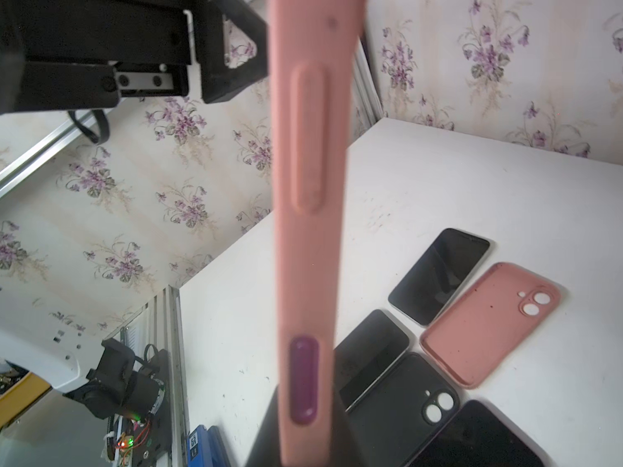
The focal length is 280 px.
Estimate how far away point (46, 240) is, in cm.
62.3
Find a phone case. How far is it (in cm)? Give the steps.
Pixel: (496, 314)
Opposite edges: (441, 368), (534, 275)
Size in pixels = √((534 - 441)² + (368 - 275)²) = 132 px
Actual size ≈ 15.5 cm
Distance = focal length × actual size / size in pixels = 280 × 15.5 / 132 = 32.9 cm
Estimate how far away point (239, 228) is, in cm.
80.4
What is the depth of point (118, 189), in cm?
64.2
